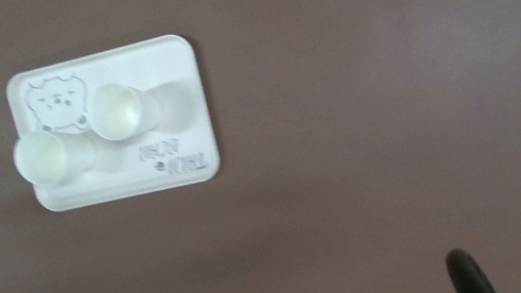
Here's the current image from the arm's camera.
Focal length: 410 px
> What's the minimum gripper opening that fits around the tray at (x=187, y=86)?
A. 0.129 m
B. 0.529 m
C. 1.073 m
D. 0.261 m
D
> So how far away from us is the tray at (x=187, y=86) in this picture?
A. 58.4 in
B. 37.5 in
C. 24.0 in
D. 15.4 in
C
